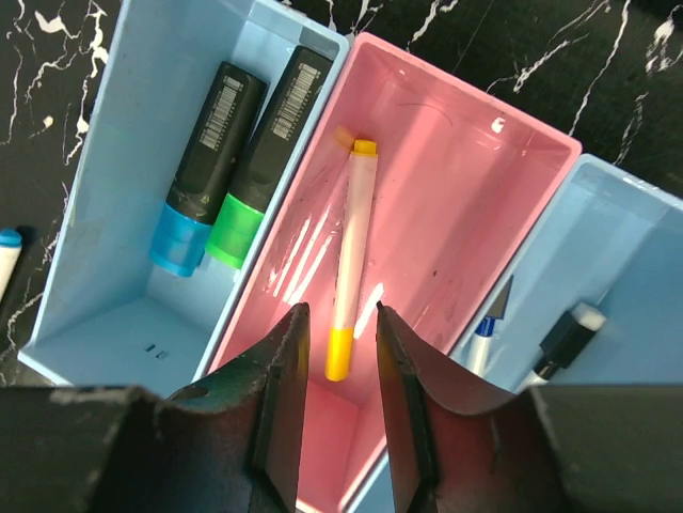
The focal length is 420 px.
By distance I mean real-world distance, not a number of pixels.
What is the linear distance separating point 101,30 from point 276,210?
15.4 centimetres

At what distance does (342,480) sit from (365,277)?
9.5cm

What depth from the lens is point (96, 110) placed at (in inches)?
5.65

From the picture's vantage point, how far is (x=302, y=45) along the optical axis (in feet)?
0.593

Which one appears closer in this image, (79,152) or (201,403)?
(201,403)

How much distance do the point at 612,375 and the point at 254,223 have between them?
0.168 meters

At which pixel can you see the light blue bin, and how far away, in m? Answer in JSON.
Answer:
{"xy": [118, 247], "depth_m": 0.195}

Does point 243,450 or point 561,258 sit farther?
point 561,258

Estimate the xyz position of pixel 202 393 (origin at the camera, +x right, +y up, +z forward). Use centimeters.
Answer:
(-2.6, -2.4, 7.6)

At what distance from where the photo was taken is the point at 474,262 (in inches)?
6.38

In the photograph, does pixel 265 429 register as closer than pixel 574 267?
Yes

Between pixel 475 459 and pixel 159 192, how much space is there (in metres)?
0.197

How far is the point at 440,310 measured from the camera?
0.176 m

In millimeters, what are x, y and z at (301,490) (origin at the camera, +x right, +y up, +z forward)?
(-18, -94, 171)

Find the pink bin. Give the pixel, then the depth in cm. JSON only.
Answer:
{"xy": [459, 214], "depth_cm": 19.9}

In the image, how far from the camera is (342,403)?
229mm

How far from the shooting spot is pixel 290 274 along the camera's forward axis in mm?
220

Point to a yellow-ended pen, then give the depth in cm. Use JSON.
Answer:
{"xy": [349, 247], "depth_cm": 20.5}

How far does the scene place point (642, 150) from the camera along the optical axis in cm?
18.2

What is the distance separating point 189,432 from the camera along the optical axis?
0.145ft
